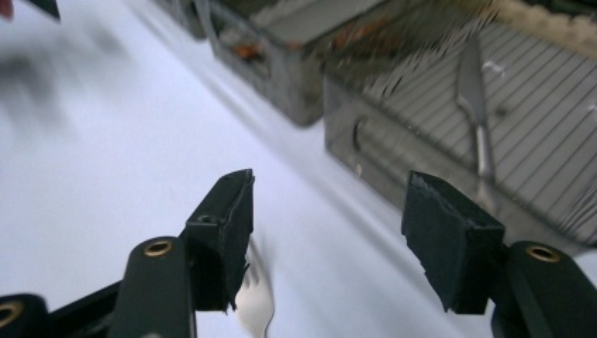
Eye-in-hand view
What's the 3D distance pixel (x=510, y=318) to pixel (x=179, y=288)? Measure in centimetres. It comes to 6.7 centimetres.
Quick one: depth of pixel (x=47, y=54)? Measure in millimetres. Looks like 353 millimetres.
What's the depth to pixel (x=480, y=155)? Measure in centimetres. Its depth is about 21.9 centimetres.
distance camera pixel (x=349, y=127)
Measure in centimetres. Close to 19.2 centimetres.
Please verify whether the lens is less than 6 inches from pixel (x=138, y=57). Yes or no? no
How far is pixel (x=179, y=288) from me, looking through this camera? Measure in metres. Estimated at 0.055 metres.
